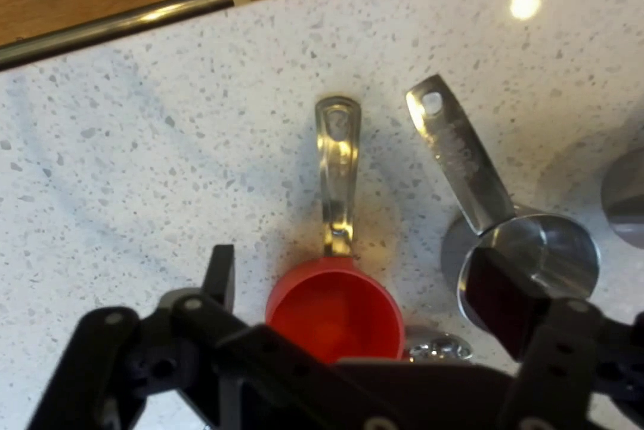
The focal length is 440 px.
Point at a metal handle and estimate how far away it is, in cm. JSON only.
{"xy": [442, 123], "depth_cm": 17.2}
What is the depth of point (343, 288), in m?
0.220
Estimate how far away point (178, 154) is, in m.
0.203
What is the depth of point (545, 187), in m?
0.215
